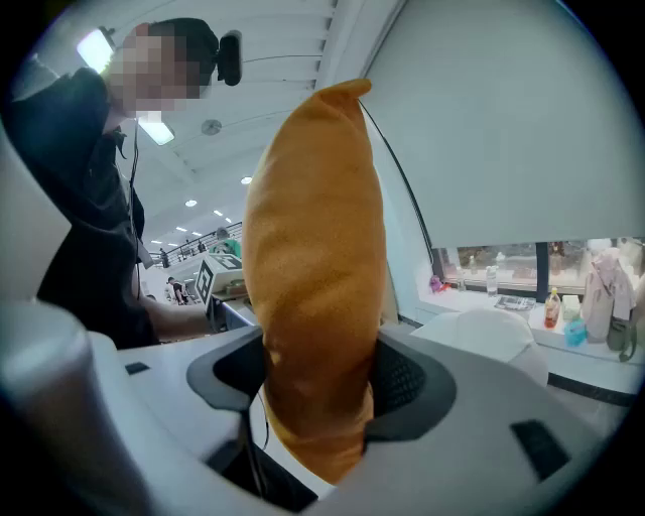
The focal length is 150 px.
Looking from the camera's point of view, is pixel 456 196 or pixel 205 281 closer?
pixel 205 281

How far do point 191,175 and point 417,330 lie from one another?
3450mm

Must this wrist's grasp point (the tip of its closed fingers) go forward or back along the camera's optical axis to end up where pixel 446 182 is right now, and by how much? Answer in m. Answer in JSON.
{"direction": "forward", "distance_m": 0.777}

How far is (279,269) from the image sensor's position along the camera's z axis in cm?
8.0

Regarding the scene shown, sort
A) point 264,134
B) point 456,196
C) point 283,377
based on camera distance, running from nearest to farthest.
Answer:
point 283,377 < point 456,196 < point 264,134

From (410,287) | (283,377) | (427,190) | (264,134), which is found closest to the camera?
(283,377)

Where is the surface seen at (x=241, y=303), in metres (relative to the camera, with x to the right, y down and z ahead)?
(-0.094, 0.058, 0.165)

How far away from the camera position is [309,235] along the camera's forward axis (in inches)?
3.11

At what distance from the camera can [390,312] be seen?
173.3 cm

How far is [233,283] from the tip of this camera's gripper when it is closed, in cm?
14.2

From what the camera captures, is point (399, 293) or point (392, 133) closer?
point (392, 133)

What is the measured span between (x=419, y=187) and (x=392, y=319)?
151.8 cm

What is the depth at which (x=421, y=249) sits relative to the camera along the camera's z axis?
1.272m

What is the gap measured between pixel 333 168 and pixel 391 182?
1.480 m

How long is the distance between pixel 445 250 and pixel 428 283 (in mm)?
398

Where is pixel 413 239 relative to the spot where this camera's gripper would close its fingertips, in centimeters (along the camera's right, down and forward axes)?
(86.3, -20.0, 115.7)

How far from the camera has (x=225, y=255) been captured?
23.3 centimetres

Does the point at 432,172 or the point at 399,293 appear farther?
the point at 399,293

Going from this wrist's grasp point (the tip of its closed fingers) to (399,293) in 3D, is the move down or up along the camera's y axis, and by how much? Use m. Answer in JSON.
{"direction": "down", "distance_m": 0.374}

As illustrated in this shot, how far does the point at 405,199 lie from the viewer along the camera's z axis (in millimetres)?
1265

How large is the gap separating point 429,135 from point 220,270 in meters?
1.484

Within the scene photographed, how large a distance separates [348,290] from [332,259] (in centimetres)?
1.8

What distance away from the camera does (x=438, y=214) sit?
1059 millimetres

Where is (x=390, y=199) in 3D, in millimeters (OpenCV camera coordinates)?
(628, -504, 1246)

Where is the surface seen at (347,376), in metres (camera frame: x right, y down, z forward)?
(0.016, 0.072, 0.076)

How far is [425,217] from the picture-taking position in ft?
3.958

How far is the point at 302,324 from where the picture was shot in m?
0.075
